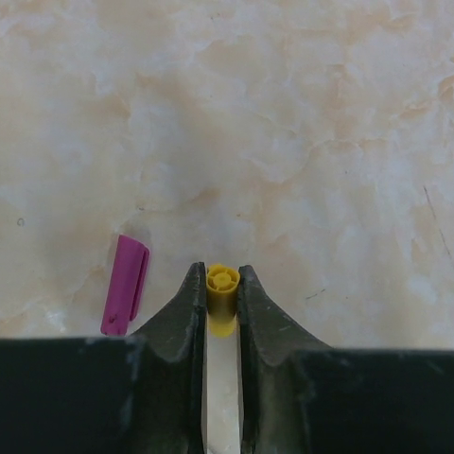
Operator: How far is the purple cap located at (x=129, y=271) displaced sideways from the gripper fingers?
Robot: 1.6 in to the left
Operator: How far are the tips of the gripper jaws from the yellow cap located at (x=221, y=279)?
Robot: 0.8 in
